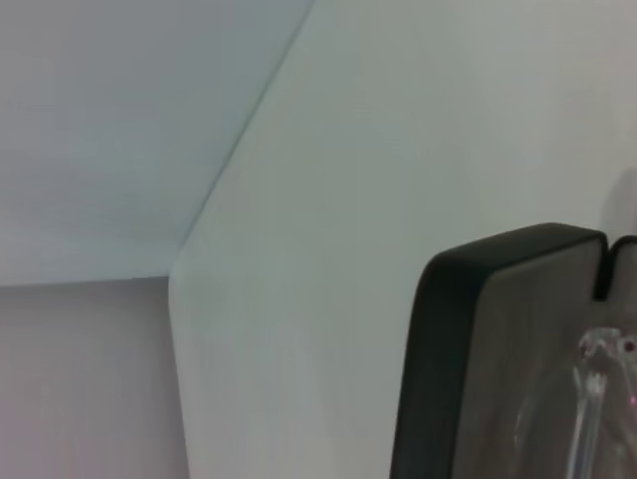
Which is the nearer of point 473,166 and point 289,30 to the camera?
point 473,166

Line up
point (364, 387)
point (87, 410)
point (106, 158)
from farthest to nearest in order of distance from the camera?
point (87, 410) > point (106, 158) > point (364, 387)

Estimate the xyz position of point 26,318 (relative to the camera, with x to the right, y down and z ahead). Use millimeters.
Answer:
(-234, 63, 693)

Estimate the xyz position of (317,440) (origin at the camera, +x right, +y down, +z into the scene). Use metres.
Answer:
(0.000, 0.106, 0.452)

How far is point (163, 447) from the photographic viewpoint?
69.6cm

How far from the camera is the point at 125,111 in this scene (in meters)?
0.492

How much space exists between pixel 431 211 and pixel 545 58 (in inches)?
3.42

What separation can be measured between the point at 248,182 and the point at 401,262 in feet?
0.693

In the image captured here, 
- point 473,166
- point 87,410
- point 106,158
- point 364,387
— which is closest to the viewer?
point 473,166

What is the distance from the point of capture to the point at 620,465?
0.750ft

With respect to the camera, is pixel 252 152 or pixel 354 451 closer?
pixel 354 451

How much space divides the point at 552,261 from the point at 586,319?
0.034 meters

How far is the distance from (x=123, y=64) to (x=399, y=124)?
6.69 inches

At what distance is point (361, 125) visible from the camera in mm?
398

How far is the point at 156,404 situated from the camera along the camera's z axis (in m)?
0.703

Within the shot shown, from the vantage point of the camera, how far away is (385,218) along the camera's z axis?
14.83 inches

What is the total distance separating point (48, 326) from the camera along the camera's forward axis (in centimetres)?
69.5

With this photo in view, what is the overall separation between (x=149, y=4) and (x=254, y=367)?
23.9cm

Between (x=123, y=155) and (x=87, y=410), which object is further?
(x=87, y=410)

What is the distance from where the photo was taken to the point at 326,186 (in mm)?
437

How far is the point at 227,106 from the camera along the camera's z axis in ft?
1.670

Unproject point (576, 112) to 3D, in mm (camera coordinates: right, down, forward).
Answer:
(77, -38, 257)

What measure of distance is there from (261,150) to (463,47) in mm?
229
